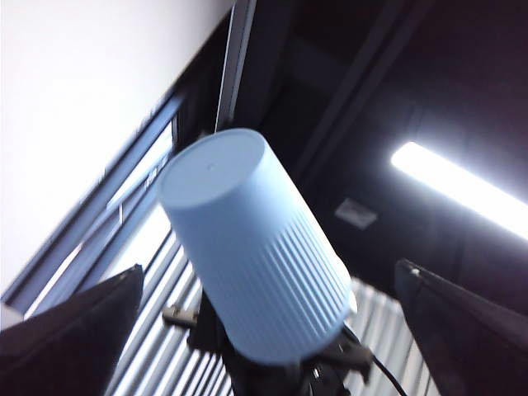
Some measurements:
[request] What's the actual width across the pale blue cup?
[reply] approximately 7.2 cm
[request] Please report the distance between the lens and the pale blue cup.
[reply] approximately 19.5 cm
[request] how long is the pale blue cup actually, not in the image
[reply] approximately 14.1 cm
